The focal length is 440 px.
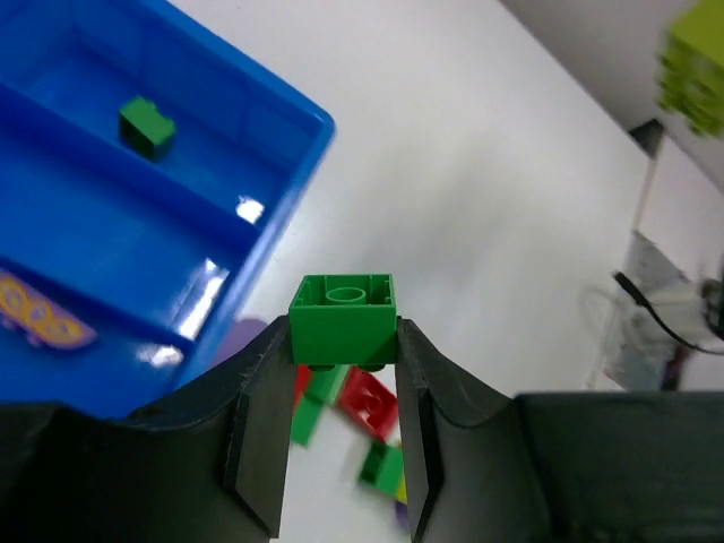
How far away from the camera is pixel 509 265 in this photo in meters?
0.46

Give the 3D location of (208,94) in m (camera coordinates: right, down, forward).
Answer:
(-0.112, -0.127, 0.314)

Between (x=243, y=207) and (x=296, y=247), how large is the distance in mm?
52

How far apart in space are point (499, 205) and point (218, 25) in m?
0.32

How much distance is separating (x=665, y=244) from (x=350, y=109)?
1.512 ft

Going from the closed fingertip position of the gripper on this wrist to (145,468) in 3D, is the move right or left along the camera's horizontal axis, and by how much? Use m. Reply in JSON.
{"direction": "left", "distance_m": 0.018}

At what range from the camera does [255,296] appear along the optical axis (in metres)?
0.34

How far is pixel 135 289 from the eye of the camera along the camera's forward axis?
297 mm

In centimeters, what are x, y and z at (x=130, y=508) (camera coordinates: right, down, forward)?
(-2.6, 2.6, 4.8)

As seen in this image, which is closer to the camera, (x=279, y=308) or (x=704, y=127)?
(x=704, y=127)

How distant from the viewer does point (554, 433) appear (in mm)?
34

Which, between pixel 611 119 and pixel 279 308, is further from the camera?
pixel 611 119

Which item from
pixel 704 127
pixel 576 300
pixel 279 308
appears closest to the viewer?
pixel 704 127

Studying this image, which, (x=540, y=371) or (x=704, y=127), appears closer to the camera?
(x=704, y=127)

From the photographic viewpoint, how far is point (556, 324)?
0.47m

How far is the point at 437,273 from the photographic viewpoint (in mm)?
415

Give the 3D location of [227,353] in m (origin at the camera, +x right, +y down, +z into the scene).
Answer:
(-0.091, 0.053, 0.290)

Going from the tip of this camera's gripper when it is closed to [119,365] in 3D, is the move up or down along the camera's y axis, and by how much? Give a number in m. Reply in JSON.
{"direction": "down", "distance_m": 0.042}

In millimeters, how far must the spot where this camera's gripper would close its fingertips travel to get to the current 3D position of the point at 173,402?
76

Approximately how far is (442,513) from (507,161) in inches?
18.73

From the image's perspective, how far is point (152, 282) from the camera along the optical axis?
11.93 inches

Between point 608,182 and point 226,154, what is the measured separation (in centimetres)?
47.3

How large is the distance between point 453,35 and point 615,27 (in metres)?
0.24

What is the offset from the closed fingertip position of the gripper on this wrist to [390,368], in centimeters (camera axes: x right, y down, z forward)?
(2.7, 6.2, 22.2)

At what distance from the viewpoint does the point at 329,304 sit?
0.483 feet

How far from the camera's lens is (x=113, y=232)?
0.983ft

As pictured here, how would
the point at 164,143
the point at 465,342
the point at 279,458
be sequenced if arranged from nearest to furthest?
the point at 279,458 < the point at 164,143 < the point at 465,342
